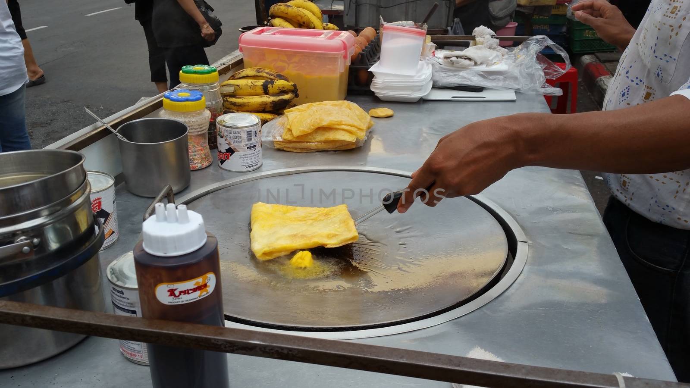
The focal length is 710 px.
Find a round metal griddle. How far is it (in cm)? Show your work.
Pixel: (359, 269)
Edges: (221, 250), (506, 258)
Size in the image = √((506 - 221)² + (258 - 250)²) = 285 px
Physical size ≈ 36.1 cm
Depth = focal length × physical size / size in the image = 710 × 36.1 / 285 = 89.9 cm
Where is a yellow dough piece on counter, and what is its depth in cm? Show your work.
Pixel: (298, 228)
Edges: (251, 231), (353, 224)
Size in the image = √((353 - 251)² + (231 - 224)²) = 102 px
Physical size ≈ 13.4 cm
Depth = focal length × physical size / size in the image = 710 × 13.4 / 102 = 93.3 cm
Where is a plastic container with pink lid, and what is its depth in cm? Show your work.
Pixel: (303, 58)
Edges: (239, 38), (347, 74)
Size in the image = √((347 - 239)² + (74 - 38)²) = 114 px
Physical size ≈ 21.9 cm
Depth = focal length × physical size / size in the image = 710 × 21.9 / 114 = 136.4 cm
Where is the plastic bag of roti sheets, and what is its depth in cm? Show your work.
Pixel: (318, 127)
Edges: (261, 134), (372, 121)
Size in the image = √((372 - 261)² + (134 - 121)²) = 112 px
Physical size ≈ 19.1 cm
Depth = focal length × physical size / size in the image = 710 × 19.1 / 112 = 121.1 cm
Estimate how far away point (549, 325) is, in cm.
80.3
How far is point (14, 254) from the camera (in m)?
0.67
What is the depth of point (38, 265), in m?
0.69
